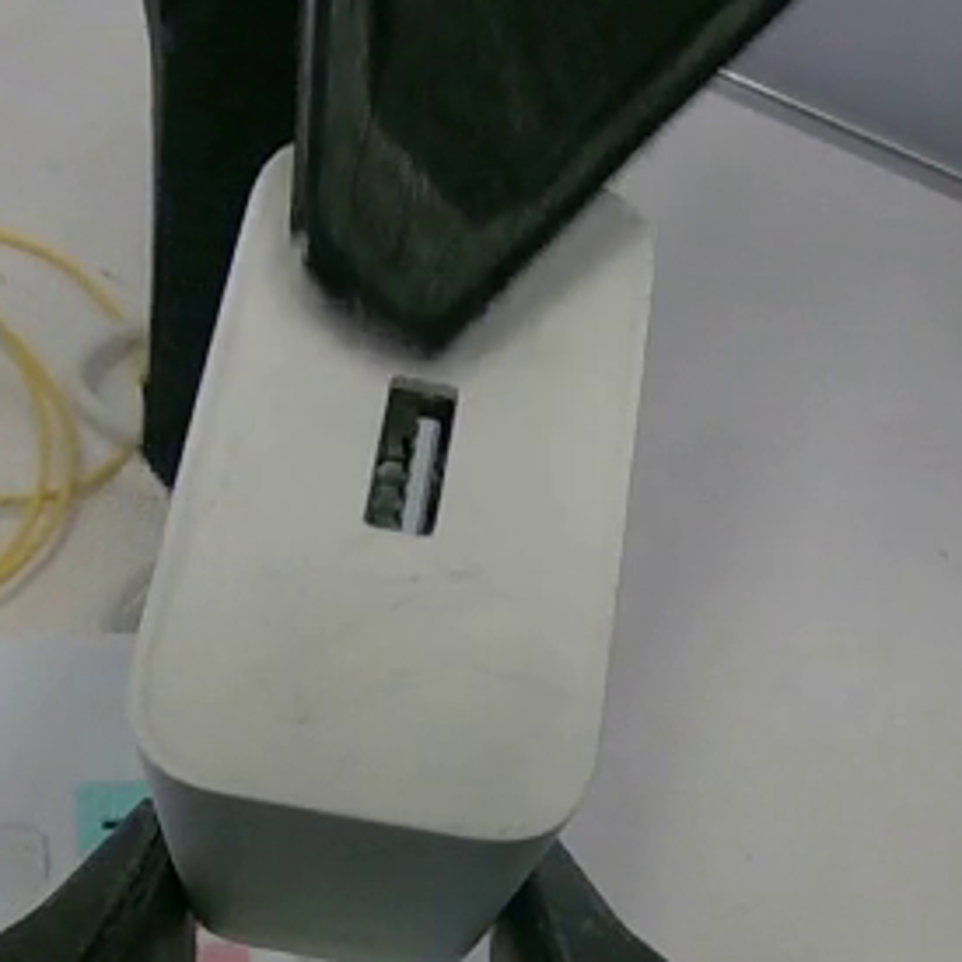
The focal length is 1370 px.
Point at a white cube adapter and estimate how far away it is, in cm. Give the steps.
Pixel: (372, 648)
Opposite edges: (166, 540), (614, 594)
Size in pixels = sqrt((614 - 166)**2 + (594 - 540)**2) = 451 px
Physical size ~ 3.1 cm
Distance = focal length * physical size / size in pixels = 1370 * 3.1 / 451 = 9.4 cm
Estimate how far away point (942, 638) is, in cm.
43.4
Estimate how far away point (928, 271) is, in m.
0.550
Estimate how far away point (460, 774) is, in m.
0.090
